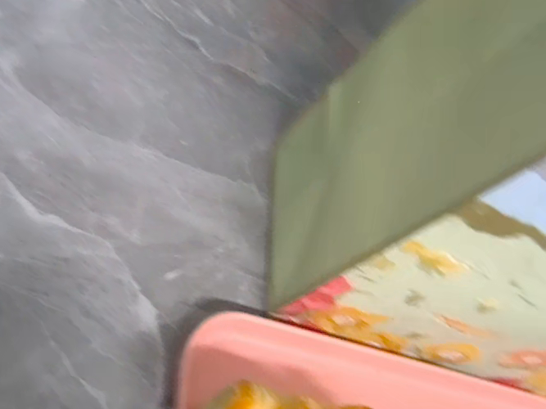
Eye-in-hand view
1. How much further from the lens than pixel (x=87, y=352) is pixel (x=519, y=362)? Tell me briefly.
Pixel (x=519, y=362) is farther by 10.1 centimeters.
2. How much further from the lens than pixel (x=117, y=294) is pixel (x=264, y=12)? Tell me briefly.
Pixel (x=264, y=12) is farther by 15.8 centimeters.
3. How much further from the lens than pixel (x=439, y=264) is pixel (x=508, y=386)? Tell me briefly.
Pixel (x=508, y=386) is farther by 12.5 centimeters.
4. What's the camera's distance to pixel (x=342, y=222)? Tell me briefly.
Approximately 26.8 centimeters.
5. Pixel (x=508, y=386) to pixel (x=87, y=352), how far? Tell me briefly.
Around 27.3 centimeters, point to point.
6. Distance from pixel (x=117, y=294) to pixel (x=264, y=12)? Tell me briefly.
Approximately 23.2 centimeters.
